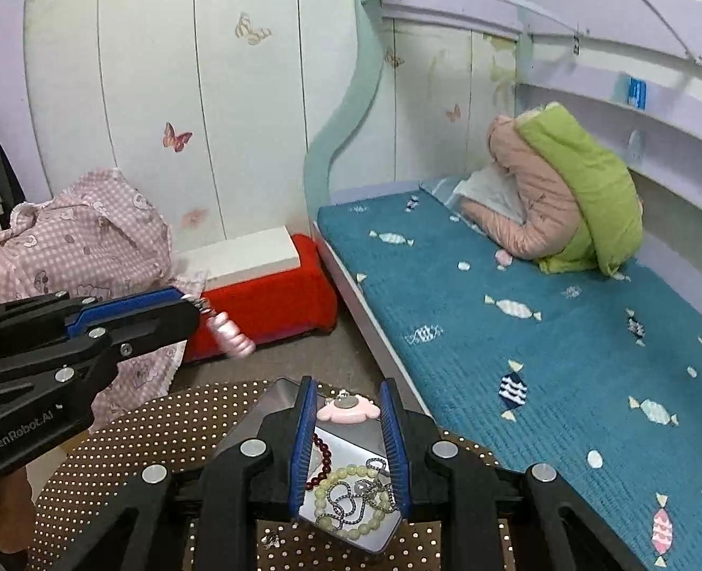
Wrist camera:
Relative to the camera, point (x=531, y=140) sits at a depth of 92.3 cm.
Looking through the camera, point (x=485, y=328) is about 79.1 cm away.
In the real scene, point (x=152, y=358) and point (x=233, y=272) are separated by 42.1 cm, point to point.
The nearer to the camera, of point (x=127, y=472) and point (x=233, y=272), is point (x=127, y=472).
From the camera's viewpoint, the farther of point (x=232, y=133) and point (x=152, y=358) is point (x=232, y=133).
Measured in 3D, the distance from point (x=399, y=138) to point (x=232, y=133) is 72.1 cm.
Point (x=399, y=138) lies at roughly 137.5 cm from the camera.
